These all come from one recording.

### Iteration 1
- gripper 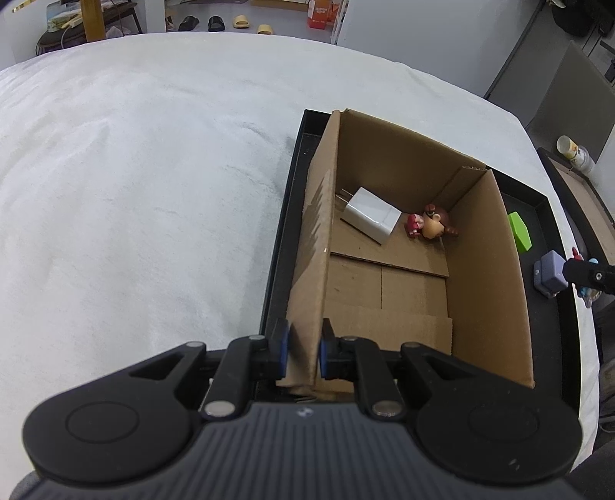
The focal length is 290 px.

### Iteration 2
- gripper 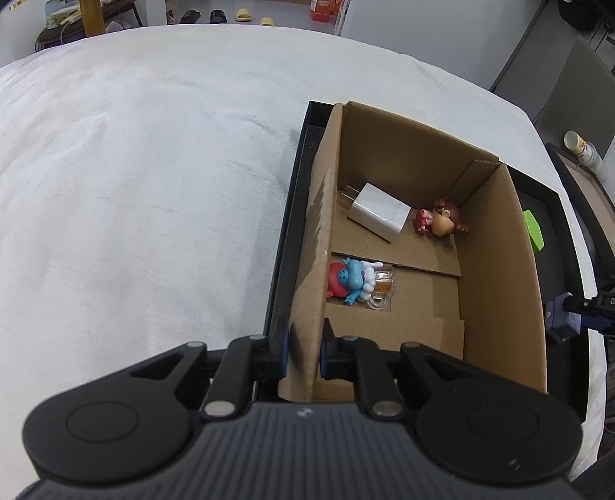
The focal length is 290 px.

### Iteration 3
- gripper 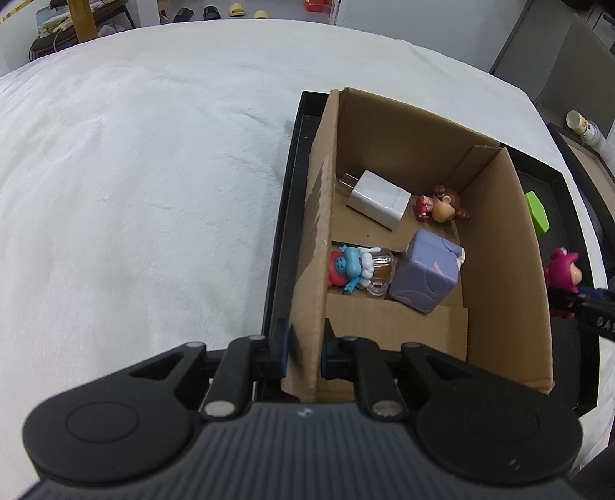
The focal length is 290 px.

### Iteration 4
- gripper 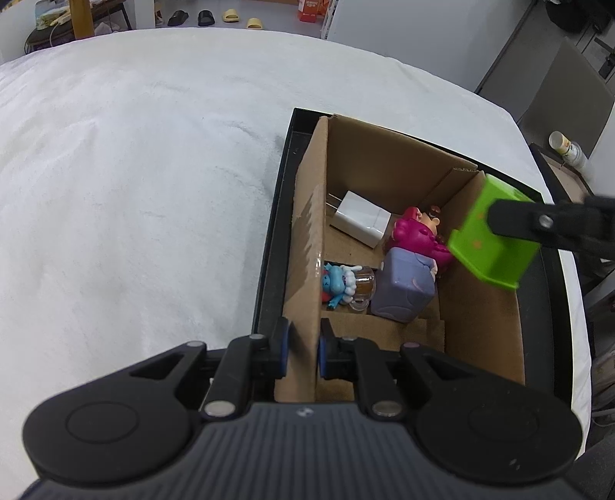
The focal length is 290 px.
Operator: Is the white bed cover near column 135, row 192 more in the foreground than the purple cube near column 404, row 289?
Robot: No
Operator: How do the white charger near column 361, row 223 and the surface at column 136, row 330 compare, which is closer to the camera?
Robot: The surface at column 136, row 330
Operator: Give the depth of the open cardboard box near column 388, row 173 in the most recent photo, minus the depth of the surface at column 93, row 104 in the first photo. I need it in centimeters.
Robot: -8.7 centimeters
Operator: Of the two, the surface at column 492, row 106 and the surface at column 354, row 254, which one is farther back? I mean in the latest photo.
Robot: The surface at column 492, row 106
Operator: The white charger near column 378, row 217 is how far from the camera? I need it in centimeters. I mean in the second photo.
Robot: About 23.0 centimeters
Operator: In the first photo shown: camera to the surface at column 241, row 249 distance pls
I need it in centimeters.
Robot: About 24.8 centimeters
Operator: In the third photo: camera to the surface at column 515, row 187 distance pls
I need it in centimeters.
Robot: About 16.8 centimeters
